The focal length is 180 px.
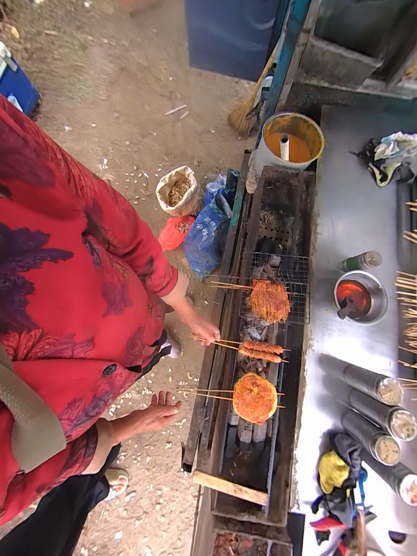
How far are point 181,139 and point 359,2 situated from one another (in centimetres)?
120.2

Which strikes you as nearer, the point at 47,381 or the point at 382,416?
the point at 47,381

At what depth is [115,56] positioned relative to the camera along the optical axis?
4.934 ft

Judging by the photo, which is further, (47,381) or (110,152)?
(110,152)

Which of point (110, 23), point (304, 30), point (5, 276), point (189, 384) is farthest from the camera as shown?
point (110, 23)

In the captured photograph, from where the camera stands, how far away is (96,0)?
4.853 feet

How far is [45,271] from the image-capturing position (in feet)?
0.491

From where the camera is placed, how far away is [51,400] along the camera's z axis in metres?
0.186

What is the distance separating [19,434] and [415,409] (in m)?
0.864

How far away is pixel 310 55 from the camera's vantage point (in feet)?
1.740

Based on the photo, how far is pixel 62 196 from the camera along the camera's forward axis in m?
0.159

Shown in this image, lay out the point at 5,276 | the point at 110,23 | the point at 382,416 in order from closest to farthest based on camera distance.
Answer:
the point at 5,276
the point at 382,416
the point at 110,23

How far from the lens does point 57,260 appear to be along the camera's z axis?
15.2 centimetres

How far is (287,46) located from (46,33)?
6.847ft

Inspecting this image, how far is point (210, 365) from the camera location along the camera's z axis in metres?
0.776

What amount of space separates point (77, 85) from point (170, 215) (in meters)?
1.277

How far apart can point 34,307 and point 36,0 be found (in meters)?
2.809

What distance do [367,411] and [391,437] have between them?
0.060 m

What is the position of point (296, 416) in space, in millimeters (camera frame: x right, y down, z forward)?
(247, 391, 516)

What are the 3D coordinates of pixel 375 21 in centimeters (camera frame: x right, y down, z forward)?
(48.0, -73.8, 52.6)

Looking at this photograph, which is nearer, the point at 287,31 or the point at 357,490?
the point at 357,490

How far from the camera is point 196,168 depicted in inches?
59.41

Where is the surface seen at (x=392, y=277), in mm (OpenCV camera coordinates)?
(608, -3, 604)
